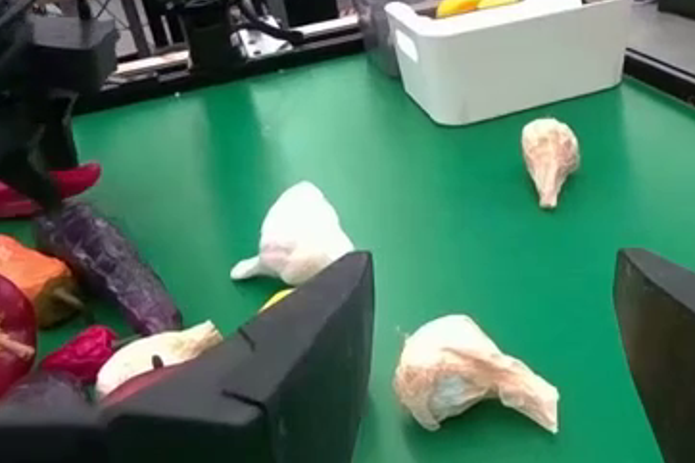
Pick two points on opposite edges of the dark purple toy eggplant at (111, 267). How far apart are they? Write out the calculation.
Physical span ≈ 3.5 cm
Edges: (89, 293), (131, 246)
Apparent span = √((131 − 89)² + (293 − 246)²) = 63 px
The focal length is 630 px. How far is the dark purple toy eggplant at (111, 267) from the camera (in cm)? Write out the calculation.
Depth = focal length × physical span ÷ apparent span = 630 × 3.5 ÷ 63 = 35.0 cm
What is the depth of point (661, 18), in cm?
347.9
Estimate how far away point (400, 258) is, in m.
0.37
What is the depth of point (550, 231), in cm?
38.0
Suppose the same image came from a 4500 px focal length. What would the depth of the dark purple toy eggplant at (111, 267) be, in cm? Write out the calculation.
Depth = focal length × physical span ÷ apparent span = 4500 × 3.5 ÷ 63 = 250.0 cm
